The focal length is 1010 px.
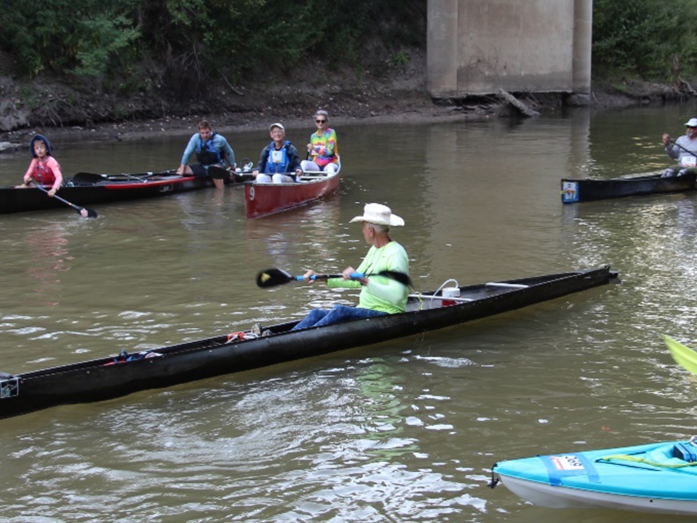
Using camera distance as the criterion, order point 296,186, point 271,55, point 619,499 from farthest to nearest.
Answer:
point 271,55, point 296,186, point 619,499

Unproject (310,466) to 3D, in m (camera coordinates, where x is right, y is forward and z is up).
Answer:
(-0.22, 5.87, -1.17)

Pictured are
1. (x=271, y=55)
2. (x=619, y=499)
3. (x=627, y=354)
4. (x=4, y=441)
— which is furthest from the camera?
(x=271, y=55)

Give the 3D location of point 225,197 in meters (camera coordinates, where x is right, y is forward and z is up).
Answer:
(-1.81, 15.27, 0.95)

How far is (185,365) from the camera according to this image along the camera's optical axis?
23.0 ft

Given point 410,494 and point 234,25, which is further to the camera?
point 234,25

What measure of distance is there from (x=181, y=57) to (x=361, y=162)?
29.5 ft

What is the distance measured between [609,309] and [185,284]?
13.2ft

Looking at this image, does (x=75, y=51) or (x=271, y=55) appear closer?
(x=75, y=51)

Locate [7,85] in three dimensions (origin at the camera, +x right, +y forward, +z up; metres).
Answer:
(-7.42, 22.98, 3.84)

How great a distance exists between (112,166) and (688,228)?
414 inches

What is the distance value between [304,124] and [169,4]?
14.5 ft

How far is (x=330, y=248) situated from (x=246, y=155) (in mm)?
9341

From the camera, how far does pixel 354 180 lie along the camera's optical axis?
54.9 ft

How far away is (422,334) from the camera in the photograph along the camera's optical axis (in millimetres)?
8109

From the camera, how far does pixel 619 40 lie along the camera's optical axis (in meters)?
35.4

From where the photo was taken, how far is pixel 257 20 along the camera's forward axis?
91.3 ft

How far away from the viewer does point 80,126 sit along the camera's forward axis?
77.3 feet

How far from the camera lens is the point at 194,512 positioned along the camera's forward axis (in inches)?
210

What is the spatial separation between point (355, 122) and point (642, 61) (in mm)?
14097

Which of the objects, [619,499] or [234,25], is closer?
[619,499]

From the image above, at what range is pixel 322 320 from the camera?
764cm

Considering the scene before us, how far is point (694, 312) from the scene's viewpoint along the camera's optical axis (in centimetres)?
856
